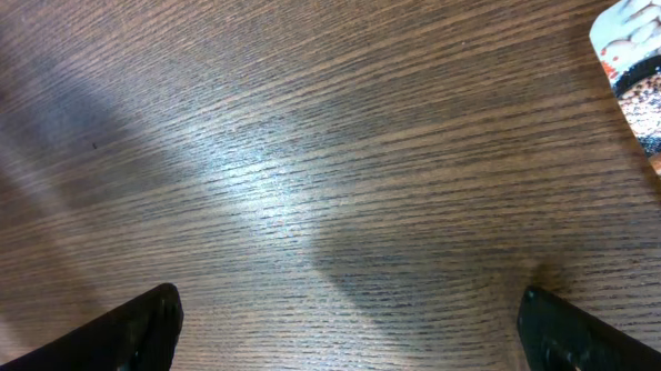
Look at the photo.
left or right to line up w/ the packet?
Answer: right
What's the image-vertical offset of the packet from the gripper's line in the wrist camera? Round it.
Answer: up: 7 centimeters
